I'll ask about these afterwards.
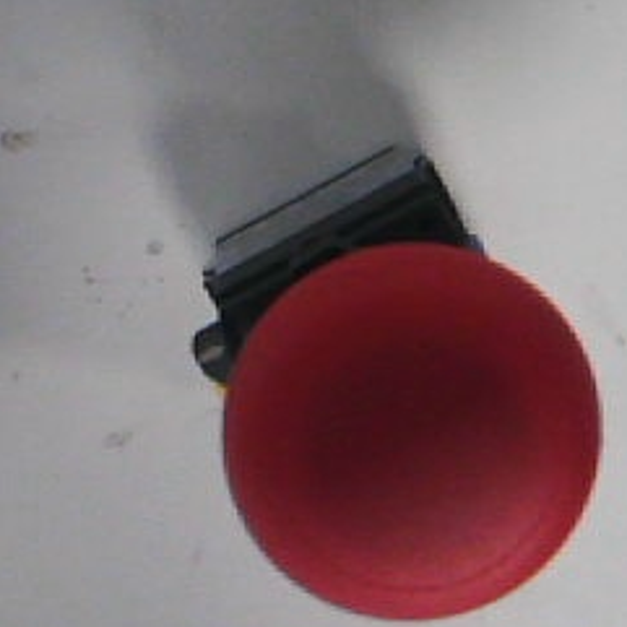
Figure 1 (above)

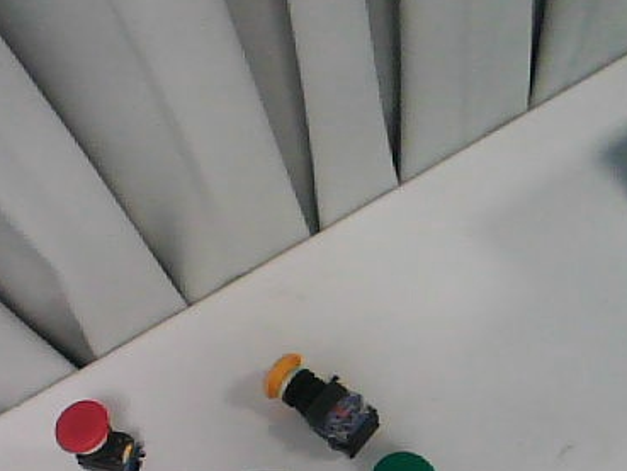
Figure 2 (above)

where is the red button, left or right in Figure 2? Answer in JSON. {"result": "left"}
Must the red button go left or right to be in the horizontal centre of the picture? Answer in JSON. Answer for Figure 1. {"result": "left"}
